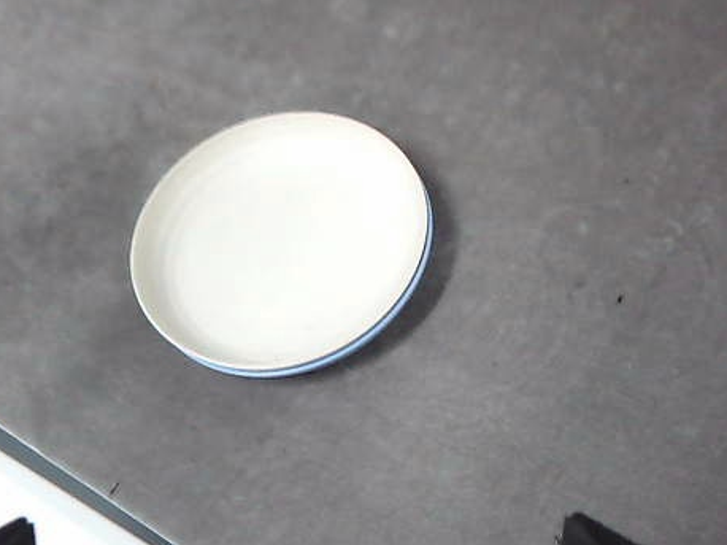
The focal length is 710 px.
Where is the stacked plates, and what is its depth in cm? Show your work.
Position in the image: (283, 243)
Edge pixels: (177, 348), (388, 137)
Size in the image = √((388 - 177)² + (348 - 137)²) = 298 px
Real size ≈ 20.1 cm
Depth = focal length · real size / size in the image = 710 · 20.1 / 298 = 47.9 cm
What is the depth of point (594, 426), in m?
0.39
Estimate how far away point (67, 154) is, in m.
0.62
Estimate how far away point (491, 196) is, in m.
0.48
